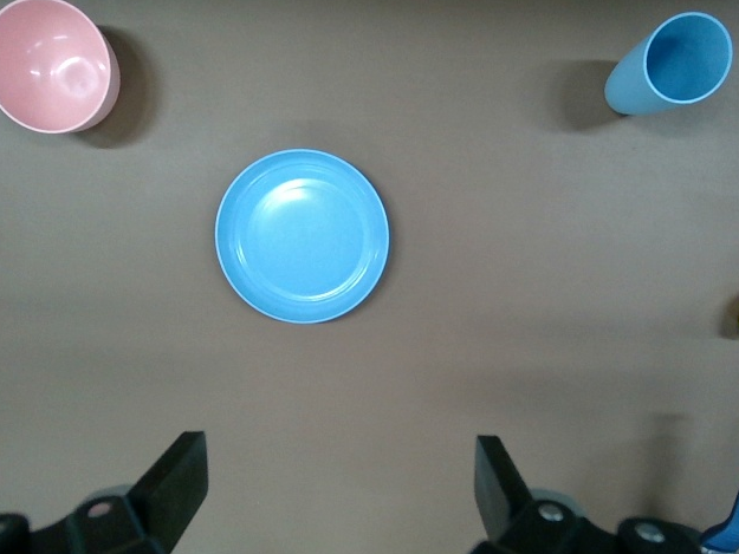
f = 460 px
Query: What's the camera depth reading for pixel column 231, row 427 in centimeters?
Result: 58.1 centimetres
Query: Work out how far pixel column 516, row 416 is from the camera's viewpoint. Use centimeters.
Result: 56.4 centimetres
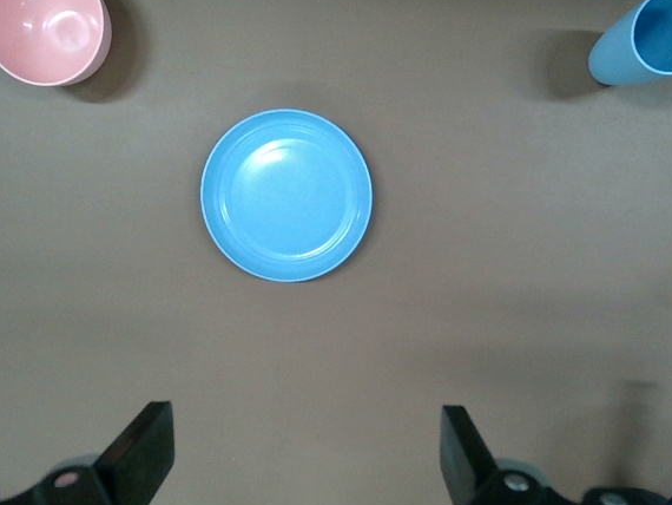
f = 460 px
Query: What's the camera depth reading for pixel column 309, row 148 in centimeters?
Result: 53.5 centimetres
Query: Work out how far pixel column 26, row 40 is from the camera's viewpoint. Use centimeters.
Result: 51.8 centimetres
